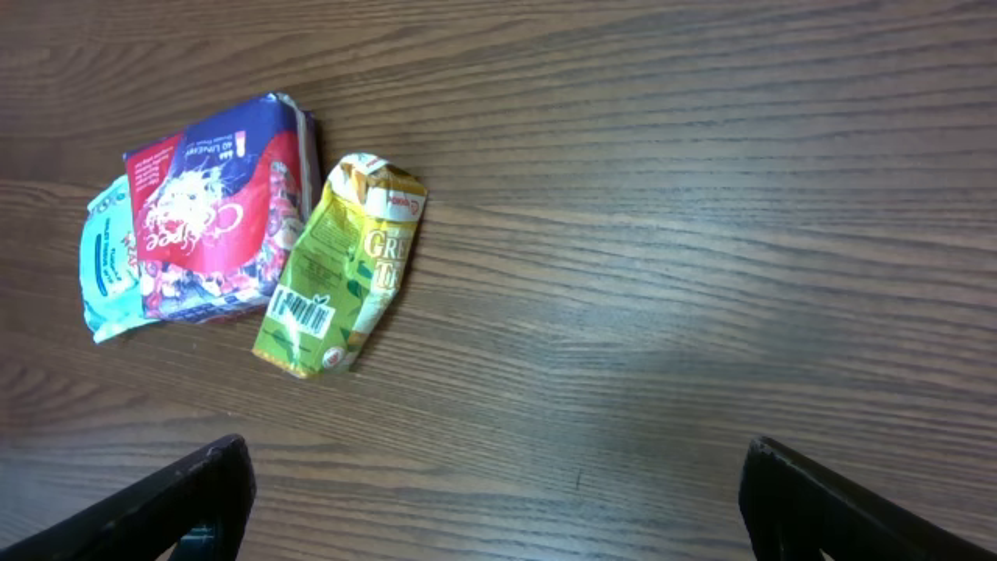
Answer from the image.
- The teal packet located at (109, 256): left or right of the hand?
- Left, judging by the image.
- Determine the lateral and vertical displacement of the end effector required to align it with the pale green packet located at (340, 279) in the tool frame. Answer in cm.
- It's 9 cm left and 5 cm down.
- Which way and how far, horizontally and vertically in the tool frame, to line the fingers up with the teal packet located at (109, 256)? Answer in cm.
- The gripper should go 28 cm left and 6 cm down.
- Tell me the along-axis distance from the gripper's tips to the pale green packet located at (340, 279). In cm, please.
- About 20 cm along the axis.
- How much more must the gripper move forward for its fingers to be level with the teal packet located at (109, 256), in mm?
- Still 262 mm.
